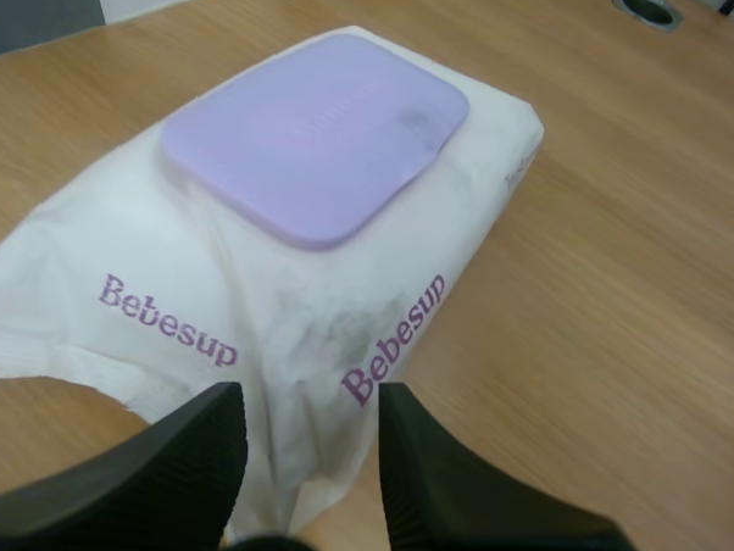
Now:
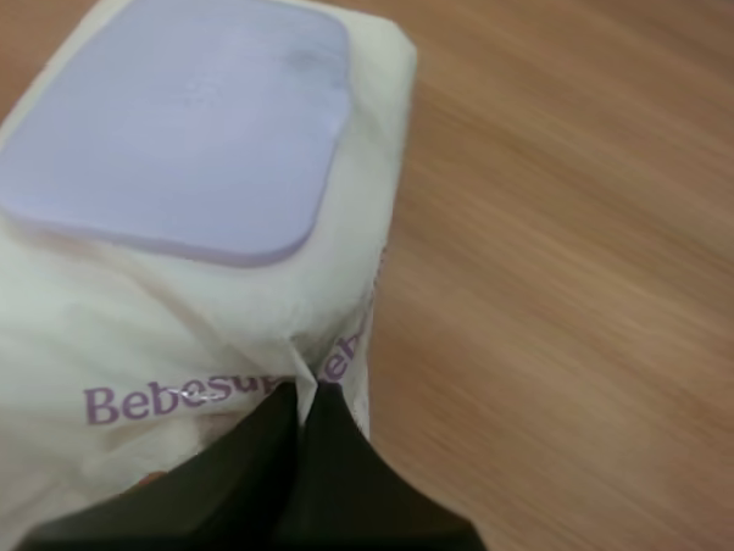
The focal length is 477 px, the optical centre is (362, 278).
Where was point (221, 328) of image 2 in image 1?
[368, 316]
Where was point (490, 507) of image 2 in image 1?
hidden
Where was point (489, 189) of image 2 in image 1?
[573, 236]
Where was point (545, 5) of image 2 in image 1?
[636, 72]
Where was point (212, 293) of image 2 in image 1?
[365, 287]
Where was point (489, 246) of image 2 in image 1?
[570, 288]
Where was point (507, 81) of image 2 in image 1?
[595, 139]
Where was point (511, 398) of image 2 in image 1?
[584, 428]
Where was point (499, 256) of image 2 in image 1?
[579, 298]
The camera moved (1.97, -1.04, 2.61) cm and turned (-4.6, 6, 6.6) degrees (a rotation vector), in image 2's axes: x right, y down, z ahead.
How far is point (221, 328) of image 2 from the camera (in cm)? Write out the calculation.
Match in image 1: (368, 316)
Lens distortion: small
Corrected for the turn = (368, 316) rotated by (4.6, -6, -6.6) degrees = (320, 280)
Shift in x = 320 - 221 = 99 px
Pixels from centre = 320 - 362 = -42 px
Depth = (focal length · move right - pixels from centre · move ahead) / shift = (477 · 1.97 - (-42) · 2.61) / 99 = (939.69 - (-109.62)) / 99 = 1049.31 / 99 = 10.6 cm
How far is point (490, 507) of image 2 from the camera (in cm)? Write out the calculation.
Match in image 1: hidden, so can't triangulate
Depth ≈ 16.8 cm
